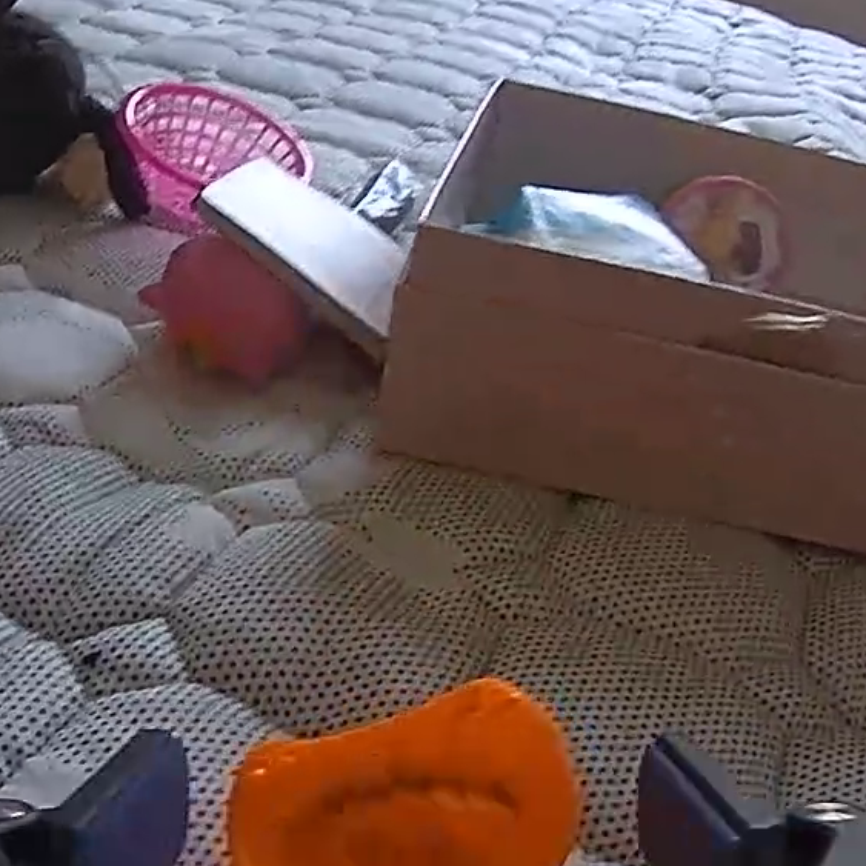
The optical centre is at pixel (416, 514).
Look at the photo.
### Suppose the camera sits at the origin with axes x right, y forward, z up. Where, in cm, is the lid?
-3.1, 35.6, 7.2

